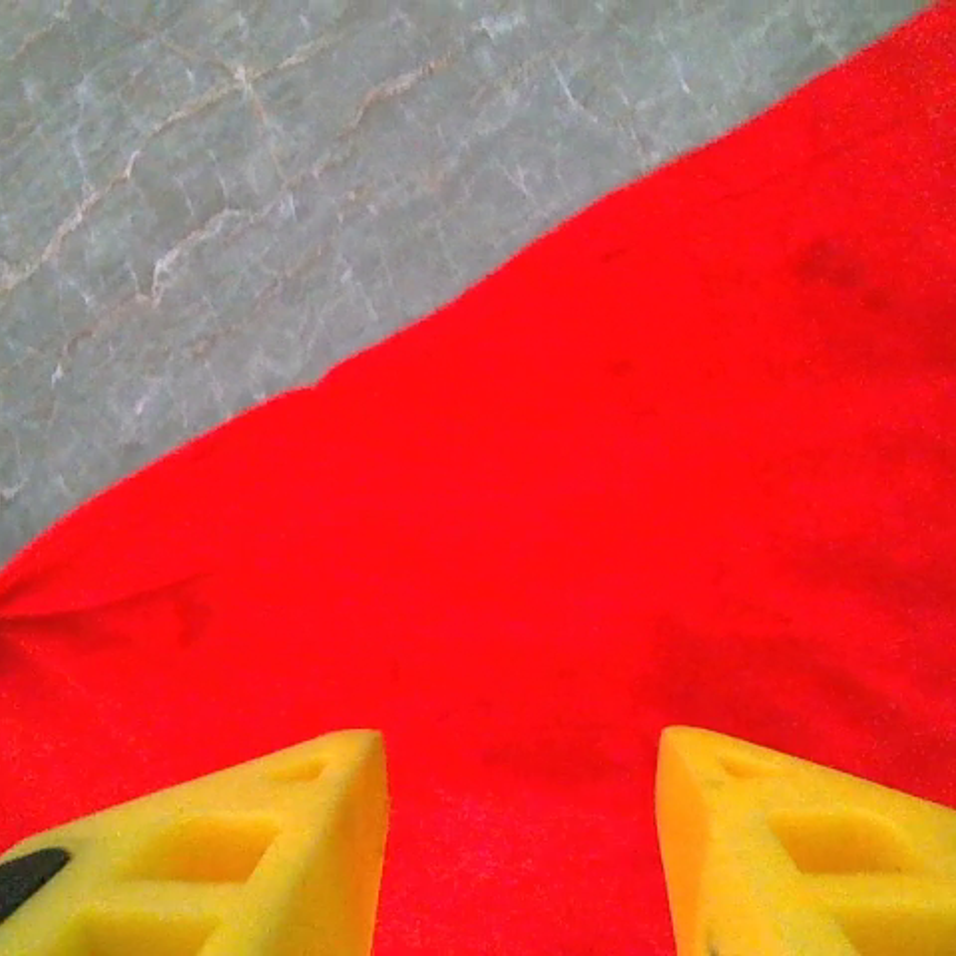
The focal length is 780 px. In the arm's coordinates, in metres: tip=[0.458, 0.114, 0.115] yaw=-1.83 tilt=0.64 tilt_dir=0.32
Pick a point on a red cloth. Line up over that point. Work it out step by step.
Red cloth: pixel (769, 463)
Spot straight below the gripper: (673, 651)
Error right in the image ≈ 0.022 m
Error up in the image ≈ 0.042 m
Image right, in the arm's axes = (cos(yaw), sin(yaw)) = (cos(-1.83), sin(-1.83)) = (-0.256, -0.967)
Image up, in the arm's axes = (-sin(yaw), cos(yaw)) = (0.967, -0.256)
Move = error right * image right + error up * image up = 0.022 * (-0.256, -0.967) + 0.042 * (0.967, -0.256) = (0.035, -0.032) m
Goal = tip + move = (0.458, 0.114) + (0.035, -0.032) = (0.493, 0.082) m
Distance to move = sqrt(0.035^2 + (-0.032)^2) = 0.047 m
Lined up to begin with (within 0.02 m)? 0.047 >= 0.02, so no
